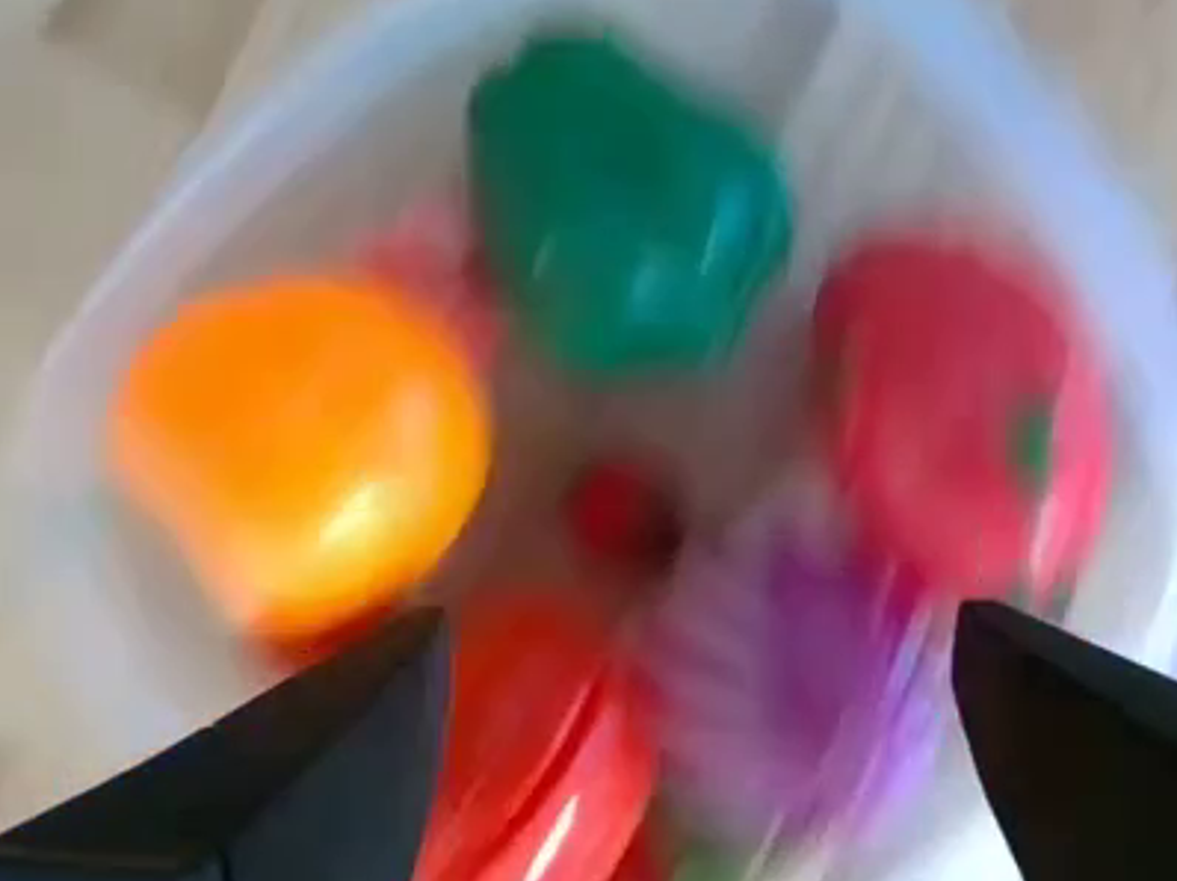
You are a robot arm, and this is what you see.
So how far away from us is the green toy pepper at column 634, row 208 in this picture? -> Close to 5.5 in.
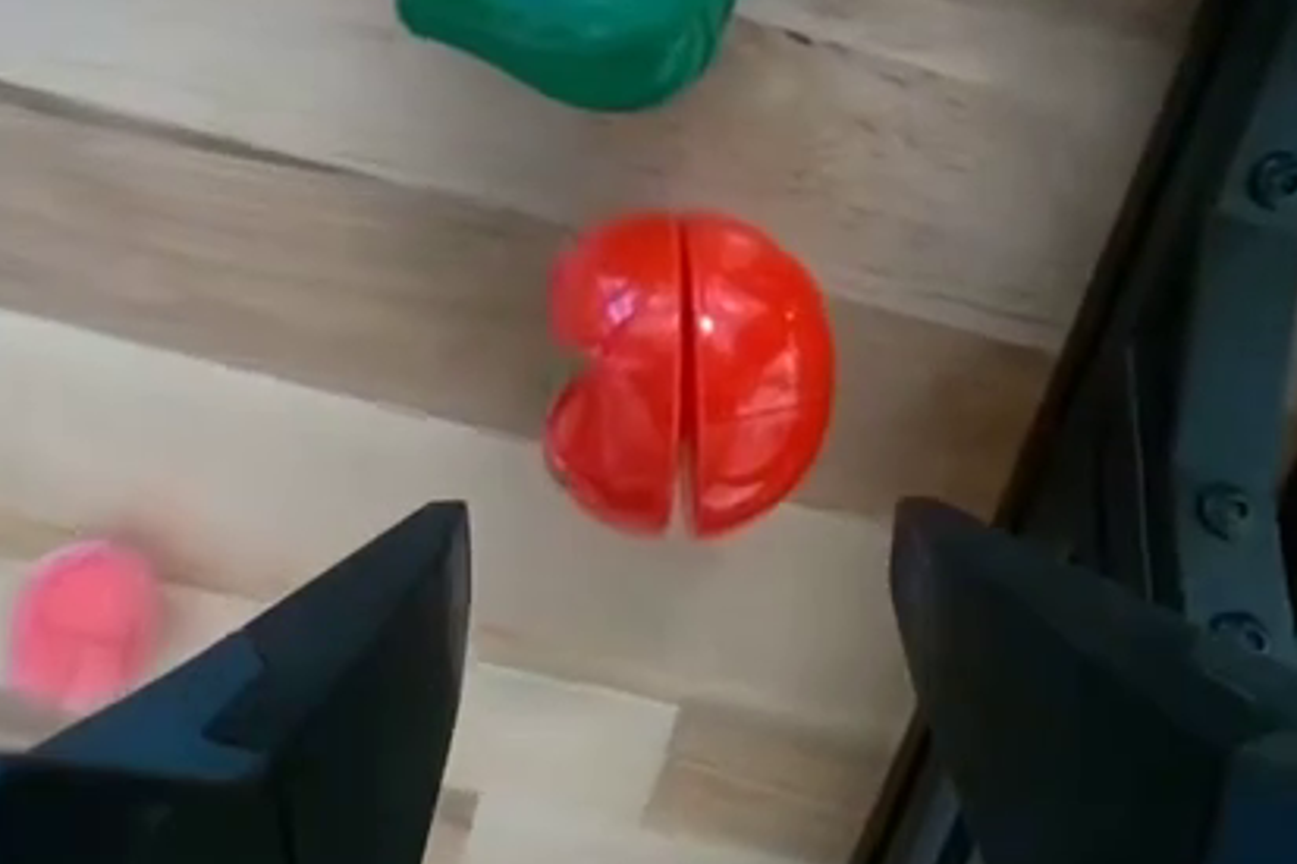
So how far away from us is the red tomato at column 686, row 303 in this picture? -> Close to 6.0 in.
